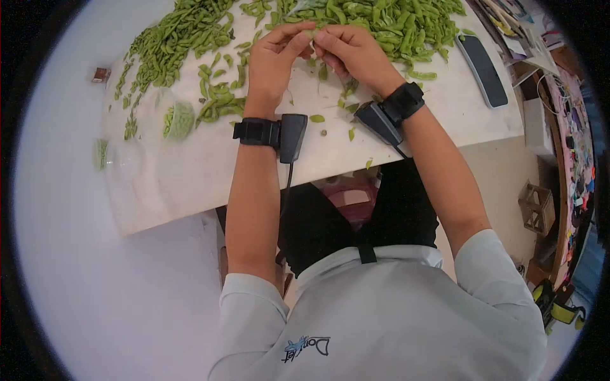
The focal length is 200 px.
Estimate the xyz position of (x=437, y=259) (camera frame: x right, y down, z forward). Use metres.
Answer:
(0.291, 0.140, 0.375)

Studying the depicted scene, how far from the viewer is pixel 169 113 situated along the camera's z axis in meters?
0.287

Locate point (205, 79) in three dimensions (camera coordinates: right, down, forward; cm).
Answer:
(-20.3, -22.6, 27.6)

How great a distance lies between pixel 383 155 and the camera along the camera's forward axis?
0.913 feet

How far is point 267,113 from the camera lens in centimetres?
23.4

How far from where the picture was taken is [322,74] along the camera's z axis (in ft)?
0.842

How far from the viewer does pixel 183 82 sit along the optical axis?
0.932ft

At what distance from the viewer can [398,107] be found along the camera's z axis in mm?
210

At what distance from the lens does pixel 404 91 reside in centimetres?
19.3

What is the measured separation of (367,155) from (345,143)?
0.123ft

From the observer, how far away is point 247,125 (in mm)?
233

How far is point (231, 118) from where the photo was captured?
293 millimetres

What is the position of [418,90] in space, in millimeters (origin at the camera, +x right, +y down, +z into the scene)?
(131, -135, 190)
